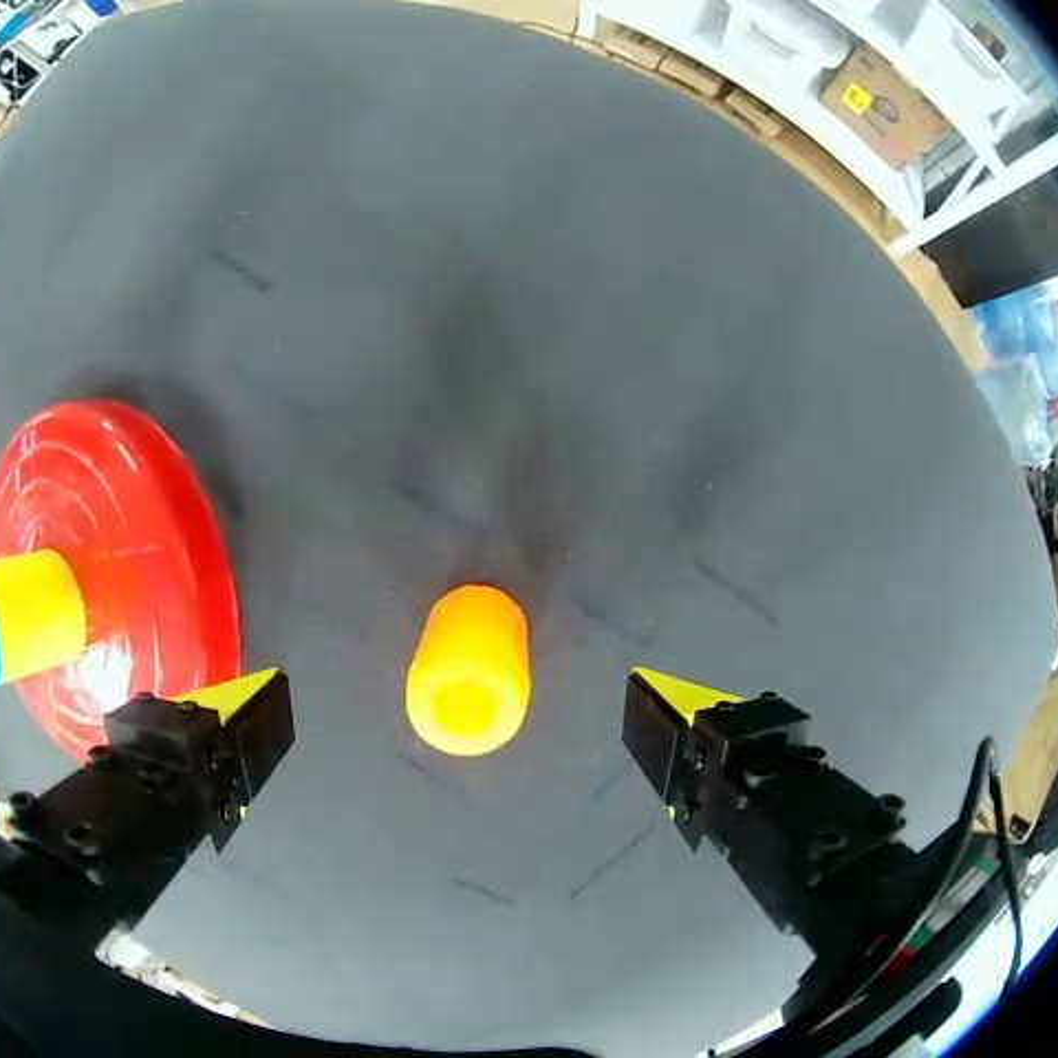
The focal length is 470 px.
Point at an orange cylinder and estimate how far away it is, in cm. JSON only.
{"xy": [468, 671], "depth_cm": 9.7}
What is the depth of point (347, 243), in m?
0.15
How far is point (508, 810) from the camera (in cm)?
15.3
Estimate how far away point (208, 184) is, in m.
0.15
